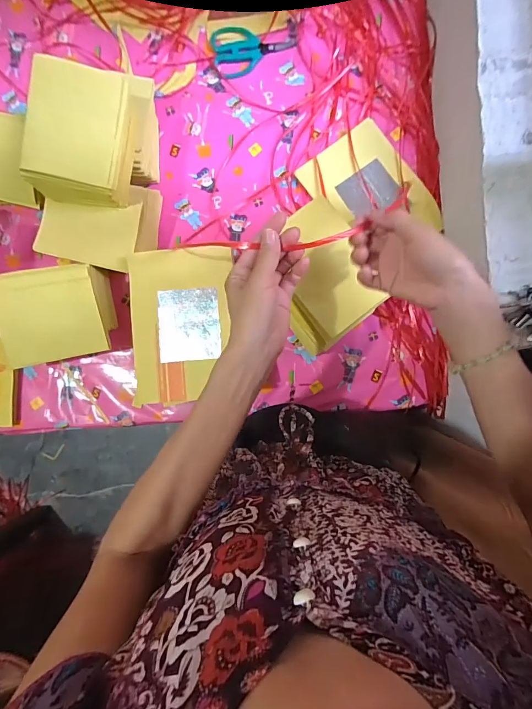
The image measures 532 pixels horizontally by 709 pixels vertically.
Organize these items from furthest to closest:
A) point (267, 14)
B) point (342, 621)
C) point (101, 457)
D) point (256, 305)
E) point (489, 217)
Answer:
point (101, 457), point (267, 14), point (489, 217), point (256, 305), point (342, 621)

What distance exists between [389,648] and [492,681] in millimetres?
46

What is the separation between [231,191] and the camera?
2.106ft

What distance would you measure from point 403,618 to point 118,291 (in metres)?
0.619

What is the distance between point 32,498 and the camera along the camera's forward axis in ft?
4.523

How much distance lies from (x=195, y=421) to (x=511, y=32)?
67.6cm

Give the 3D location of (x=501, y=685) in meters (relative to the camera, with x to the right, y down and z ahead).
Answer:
(0.109, 0.152, 0.166)

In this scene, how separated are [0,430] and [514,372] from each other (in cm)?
78.0

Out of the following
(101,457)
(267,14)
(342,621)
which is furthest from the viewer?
(101,457)

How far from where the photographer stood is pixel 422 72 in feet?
2.073

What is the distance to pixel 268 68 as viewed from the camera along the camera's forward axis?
636mm

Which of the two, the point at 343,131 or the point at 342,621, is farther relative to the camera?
the point at 343,131

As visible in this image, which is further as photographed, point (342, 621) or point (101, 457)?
point (101, 457)

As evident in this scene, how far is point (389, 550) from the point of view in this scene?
0.770 feet

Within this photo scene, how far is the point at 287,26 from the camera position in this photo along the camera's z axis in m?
0.629

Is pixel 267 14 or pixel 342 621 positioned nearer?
pixel 342 621

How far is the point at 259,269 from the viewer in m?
0.342

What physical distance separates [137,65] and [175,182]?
0.211m

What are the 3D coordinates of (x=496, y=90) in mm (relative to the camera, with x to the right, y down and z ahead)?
(319, -366, 498)

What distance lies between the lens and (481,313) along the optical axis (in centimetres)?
33.2

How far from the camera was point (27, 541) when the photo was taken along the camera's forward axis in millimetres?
1374

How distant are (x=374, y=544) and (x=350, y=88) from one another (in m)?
0.709

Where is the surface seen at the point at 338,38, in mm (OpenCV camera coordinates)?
(126, -547, 623)
